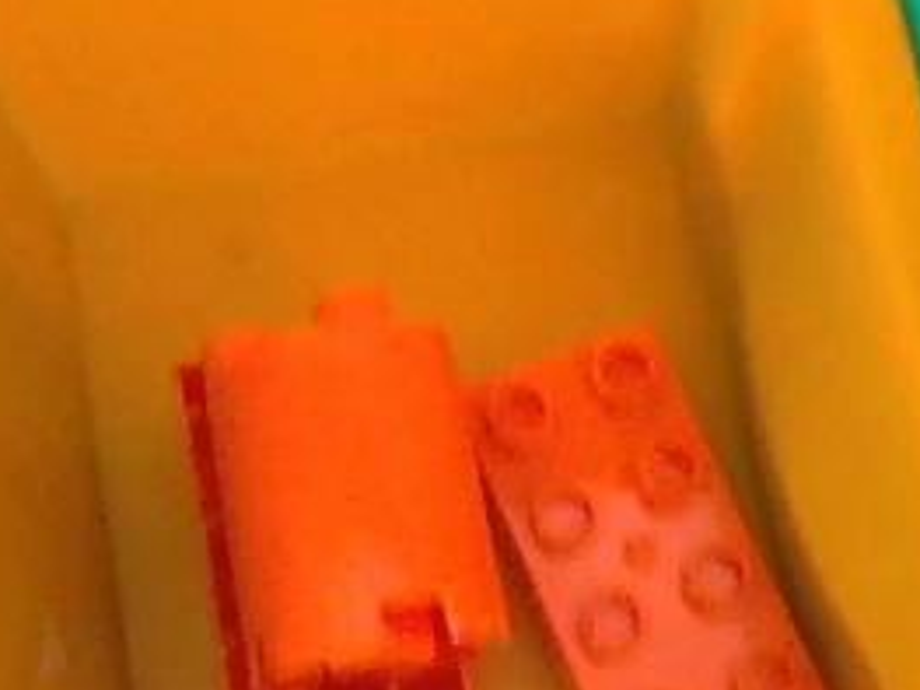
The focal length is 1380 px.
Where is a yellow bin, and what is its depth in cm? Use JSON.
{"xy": [508, 26], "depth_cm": 19.7}
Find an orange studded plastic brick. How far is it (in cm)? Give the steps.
Pixel: (659, 597)
Edge pixels: (539, 606), (735, 515)
Size in pixels = sqrt((735 - 539)^2 + (606 - 515)^2) = 216 px
Physical size: about 3.1 cm
Depth = focal length * physical size / size in pixels = 1380 * 3.1 / 216 = 19.8 cm
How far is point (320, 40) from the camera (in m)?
0.189
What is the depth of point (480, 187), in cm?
22.3
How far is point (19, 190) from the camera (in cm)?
18.8
